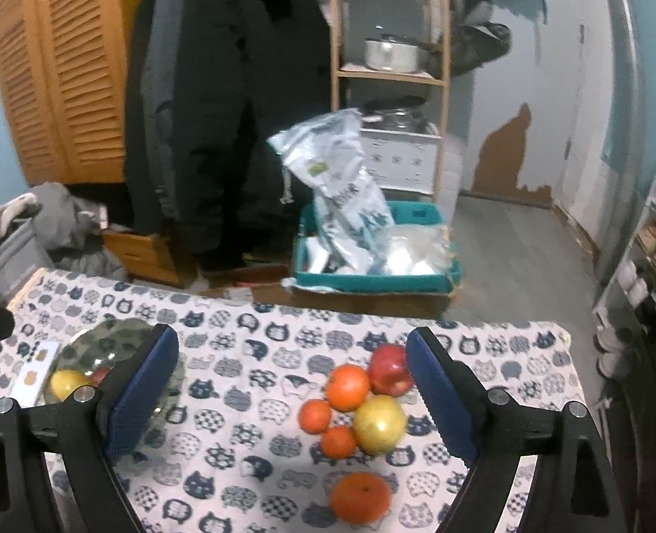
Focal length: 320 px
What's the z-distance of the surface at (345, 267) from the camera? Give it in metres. Roughly 0.688 metres from the viewpoint.
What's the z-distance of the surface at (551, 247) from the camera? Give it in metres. Roughly 1.309 metres from the viewpoint.
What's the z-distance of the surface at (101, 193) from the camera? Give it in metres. Roughly 0.953 metres from the viewpoint.
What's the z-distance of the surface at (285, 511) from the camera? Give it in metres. Roughly 0.285 metres from the viewpoint.
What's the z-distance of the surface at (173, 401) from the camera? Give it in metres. Roughly 0.378 metres from the viewpoint.
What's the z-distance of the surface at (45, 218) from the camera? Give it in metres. Roughly 0.676 metres from the viewpoint.
